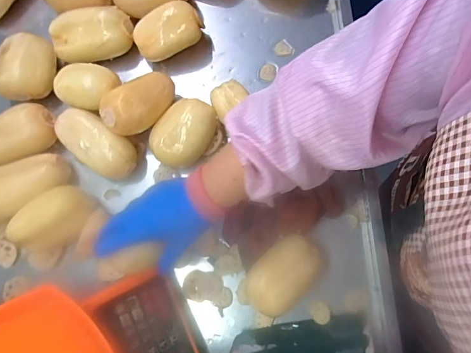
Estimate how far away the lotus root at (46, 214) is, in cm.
51.8
